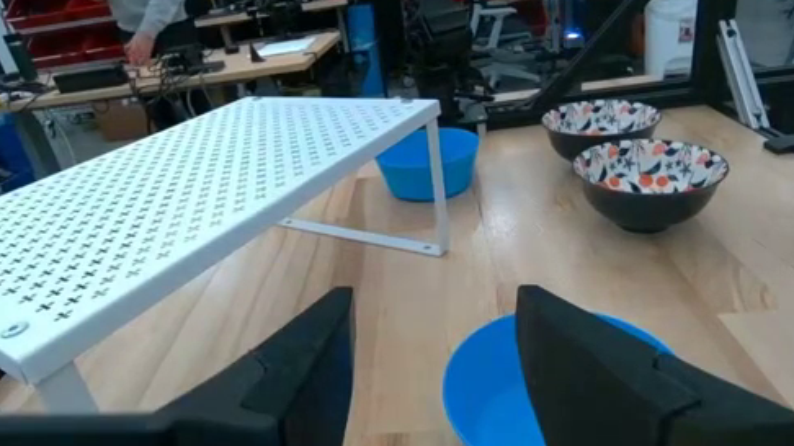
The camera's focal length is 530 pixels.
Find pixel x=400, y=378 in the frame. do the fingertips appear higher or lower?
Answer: Higher.
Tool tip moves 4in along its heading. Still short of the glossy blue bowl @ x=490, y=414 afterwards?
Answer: Yep.
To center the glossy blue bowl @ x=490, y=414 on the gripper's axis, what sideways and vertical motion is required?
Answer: Right: 1.8in, down: 5.8in.
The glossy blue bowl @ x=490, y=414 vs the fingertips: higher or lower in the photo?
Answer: Lower.
